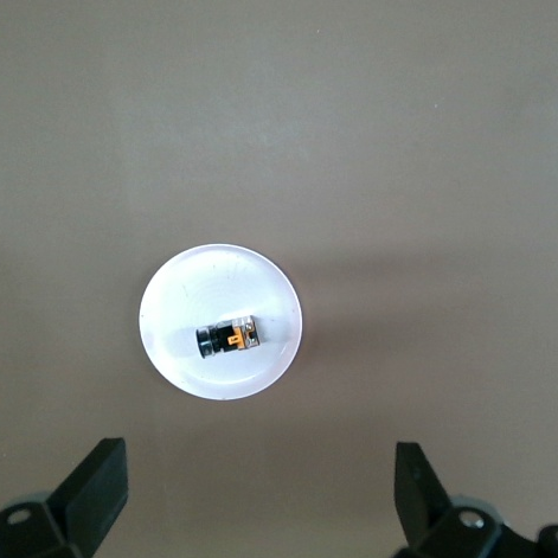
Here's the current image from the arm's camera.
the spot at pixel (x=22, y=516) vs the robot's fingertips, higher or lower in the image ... lower
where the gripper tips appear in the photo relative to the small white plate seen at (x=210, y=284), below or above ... below
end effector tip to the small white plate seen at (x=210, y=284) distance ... 0.383 metres
